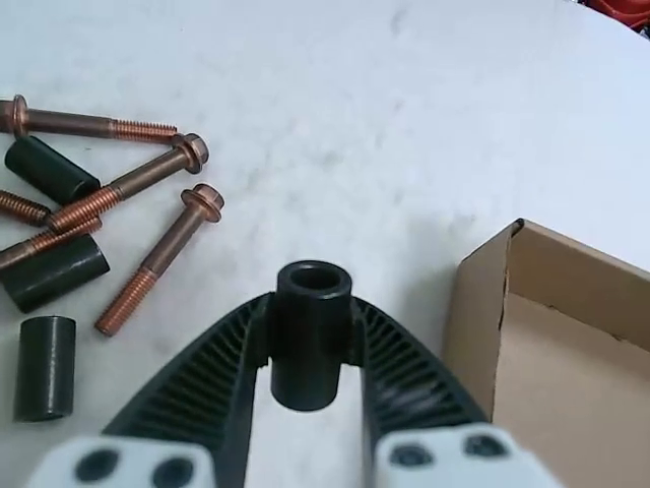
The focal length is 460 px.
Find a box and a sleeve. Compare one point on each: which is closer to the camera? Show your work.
Box: at (475, 325), depth ≈ 20.0 cm
Sleeve: at (310, 350), depth ≈ 12.2 cm
Depths: 12.2 < 20.0
Answer: sleeve
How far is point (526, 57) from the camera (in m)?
0.355
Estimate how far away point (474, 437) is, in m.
0.080
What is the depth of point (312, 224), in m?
0.238
